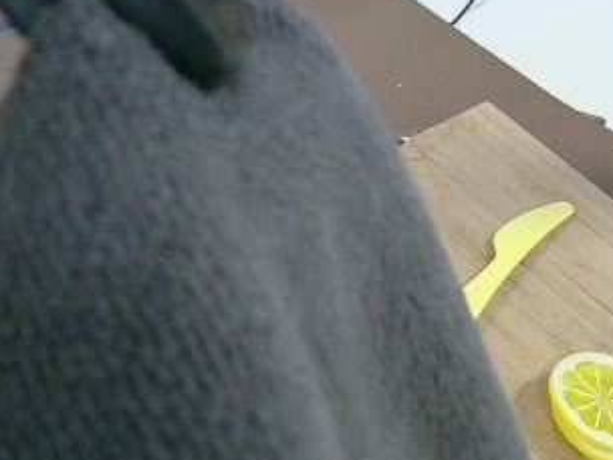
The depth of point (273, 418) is 0.096 m.
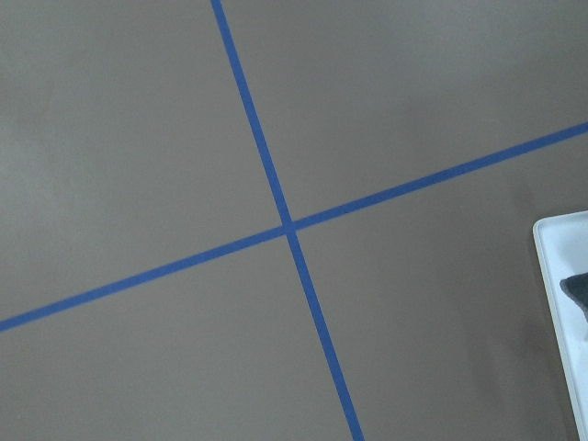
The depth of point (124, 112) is 0.449 m.
